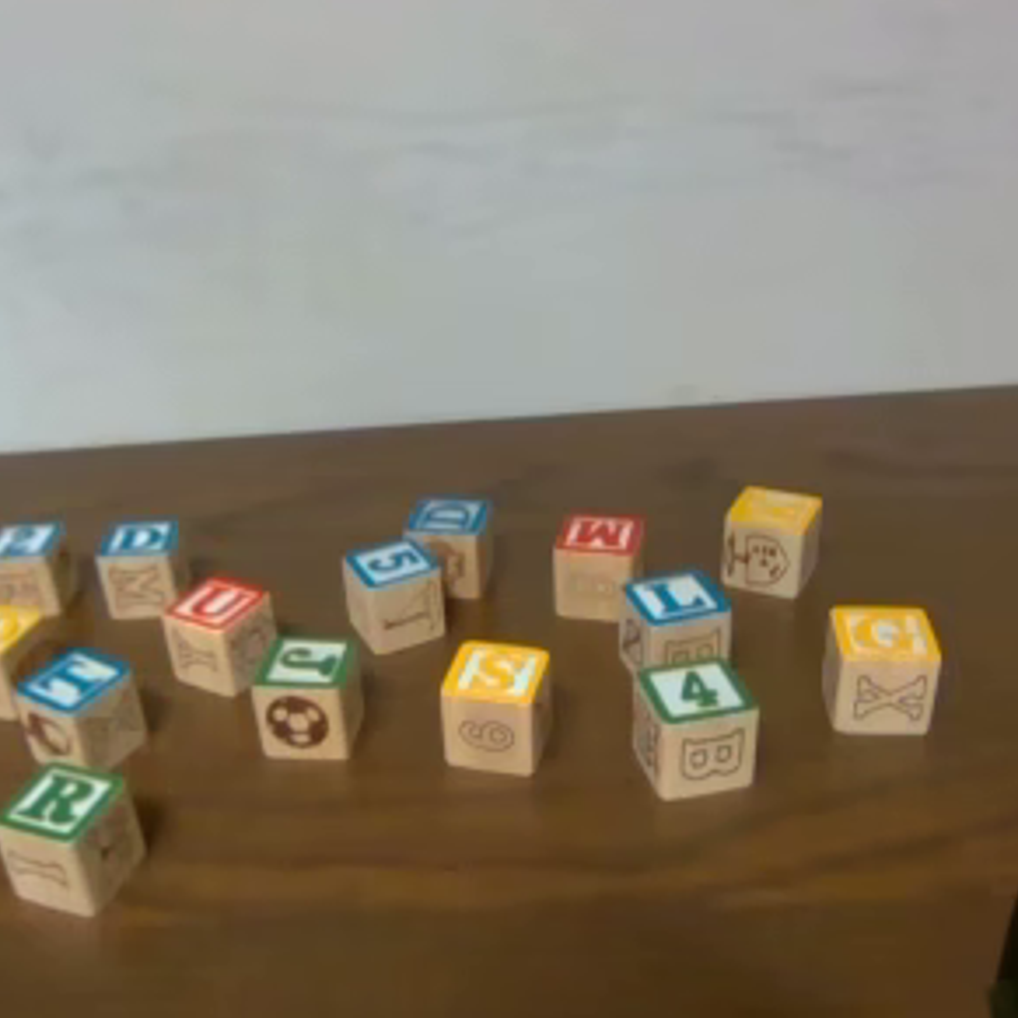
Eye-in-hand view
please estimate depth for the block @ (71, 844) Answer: About 31.8 centimetres.
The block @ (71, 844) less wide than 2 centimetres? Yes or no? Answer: No.
